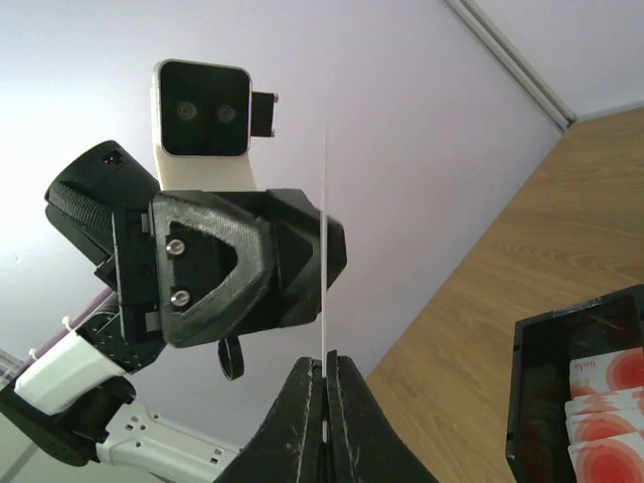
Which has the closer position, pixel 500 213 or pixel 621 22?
pixel 621 22

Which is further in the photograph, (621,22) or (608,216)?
(621,22)

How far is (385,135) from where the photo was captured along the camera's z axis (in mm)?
740

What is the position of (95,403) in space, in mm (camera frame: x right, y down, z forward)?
(-246, 172, 419)

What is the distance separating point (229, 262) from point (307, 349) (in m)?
0.625

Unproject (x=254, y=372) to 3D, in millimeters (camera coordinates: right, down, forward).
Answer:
(-133, 248, 752)

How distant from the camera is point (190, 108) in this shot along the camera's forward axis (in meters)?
0.182

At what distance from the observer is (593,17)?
579 millimetres

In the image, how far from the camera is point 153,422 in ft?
1.457

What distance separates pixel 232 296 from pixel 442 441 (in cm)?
46.0

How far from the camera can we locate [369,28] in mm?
712

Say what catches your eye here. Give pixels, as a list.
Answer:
- card (324, 251)

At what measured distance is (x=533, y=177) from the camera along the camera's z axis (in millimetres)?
733

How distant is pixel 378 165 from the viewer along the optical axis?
0.744 m

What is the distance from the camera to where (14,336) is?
0.646 metres

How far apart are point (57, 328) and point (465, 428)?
645 millimetres

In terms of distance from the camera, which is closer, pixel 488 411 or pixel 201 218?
pixel 201 218

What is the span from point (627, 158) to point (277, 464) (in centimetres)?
69.4
